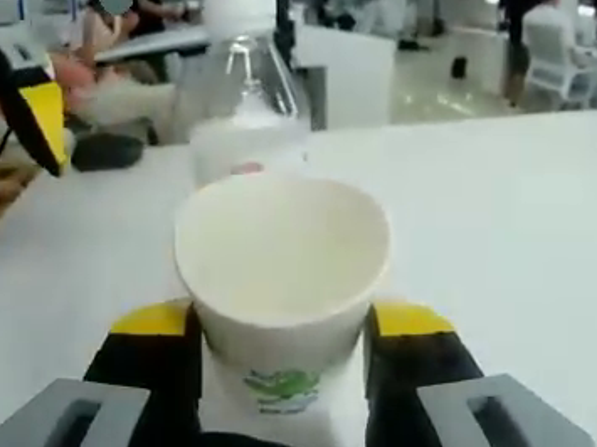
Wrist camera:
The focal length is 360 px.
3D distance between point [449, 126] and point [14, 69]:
21.1 in.
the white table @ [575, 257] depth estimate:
8.9 in.
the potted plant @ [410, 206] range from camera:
Not in view.
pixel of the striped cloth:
Not visible.
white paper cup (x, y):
[281, 266]
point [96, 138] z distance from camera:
15.7 in.
